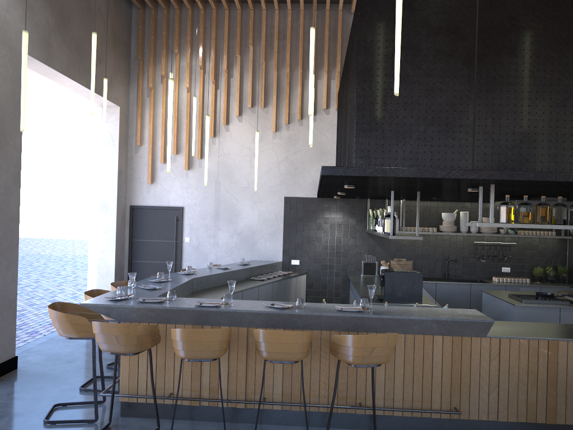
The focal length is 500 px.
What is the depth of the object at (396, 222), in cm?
678.6
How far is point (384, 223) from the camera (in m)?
6.993
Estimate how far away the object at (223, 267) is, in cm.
773.9
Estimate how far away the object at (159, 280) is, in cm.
608.1
